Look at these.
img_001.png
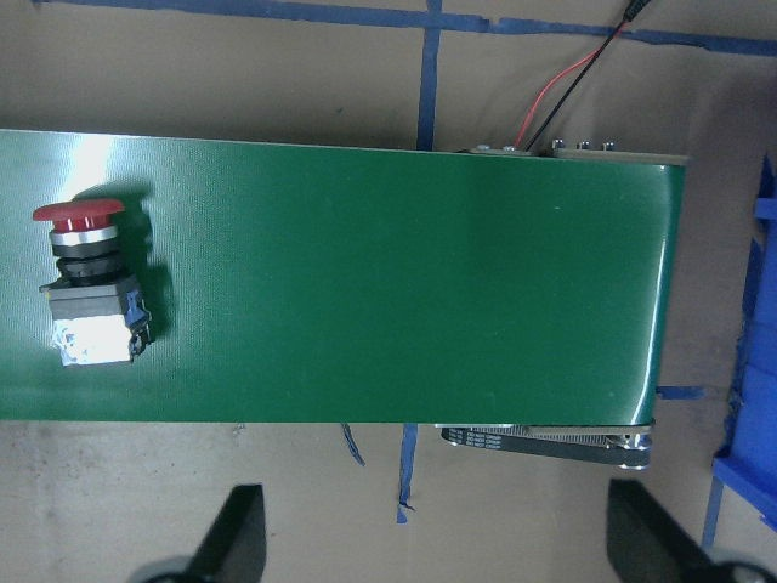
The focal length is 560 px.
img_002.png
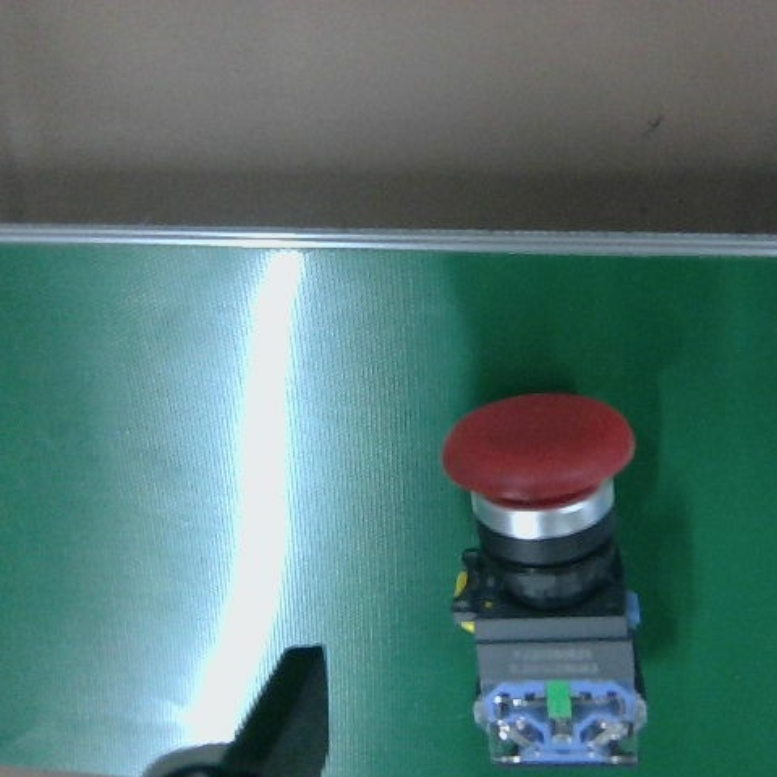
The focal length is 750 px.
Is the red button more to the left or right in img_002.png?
Right
